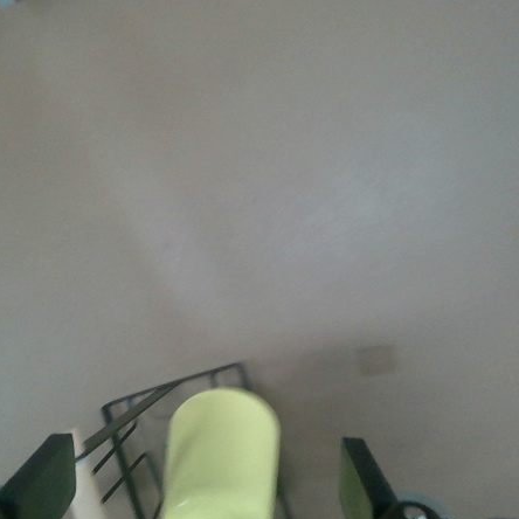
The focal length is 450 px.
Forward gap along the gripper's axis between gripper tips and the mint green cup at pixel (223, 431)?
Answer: 6.6 cm
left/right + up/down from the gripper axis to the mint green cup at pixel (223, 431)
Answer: right 0.2 cm and down 2.5 cm
